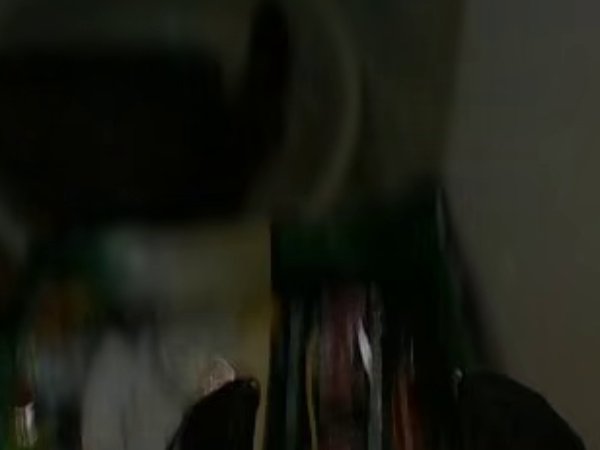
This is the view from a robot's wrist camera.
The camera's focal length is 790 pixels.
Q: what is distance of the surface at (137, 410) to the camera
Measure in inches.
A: The surface at (137, 410) is at a depth of 10.0 in.
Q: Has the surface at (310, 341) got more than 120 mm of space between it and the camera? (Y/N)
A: Y
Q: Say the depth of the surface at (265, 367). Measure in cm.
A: The range from the camera to the surface at (265, 367) is 27.2 cm.
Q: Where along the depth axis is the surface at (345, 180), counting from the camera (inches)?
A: In this image, the depth of the surface at (345, 180) is roughly 12.6 in.
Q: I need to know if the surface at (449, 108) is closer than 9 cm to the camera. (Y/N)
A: N
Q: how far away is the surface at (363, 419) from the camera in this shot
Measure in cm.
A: The surface at (363, 419) is at a depth of 26.5 cm.
